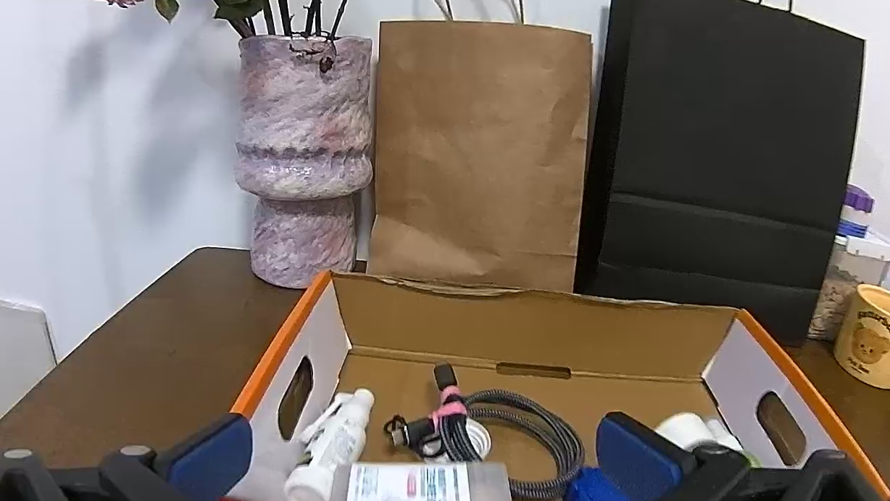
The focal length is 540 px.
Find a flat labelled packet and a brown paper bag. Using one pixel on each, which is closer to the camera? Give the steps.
Flat labelled packet: pixel (414, 492), depth ≈ 23.2 cm
Brown paper bag: pixel (479, 155), depth ≈ 49.4 cm
Comparison: 23.2 < 49.4
Closer: flat labelled packet
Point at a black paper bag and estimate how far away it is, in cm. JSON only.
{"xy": [718, 148], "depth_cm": 42.0}
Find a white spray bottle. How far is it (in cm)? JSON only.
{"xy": [333, 438], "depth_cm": 28.3}
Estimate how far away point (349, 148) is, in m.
0.477
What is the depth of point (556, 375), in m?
0.407
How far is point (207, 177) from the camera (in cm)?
60.3
